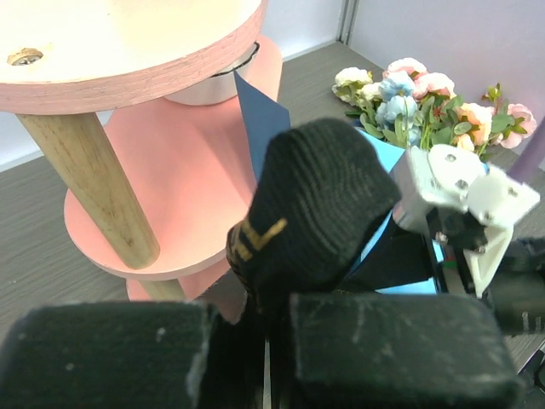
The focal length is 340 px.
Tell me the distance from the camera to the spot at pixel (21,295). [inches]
17.2 inches
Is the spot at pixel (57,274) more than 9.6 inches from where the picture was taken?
Yes
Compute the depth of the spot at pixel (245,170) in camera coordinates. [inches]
12.6 inches
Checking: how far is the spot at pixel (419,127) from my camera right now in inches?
22.2 inches
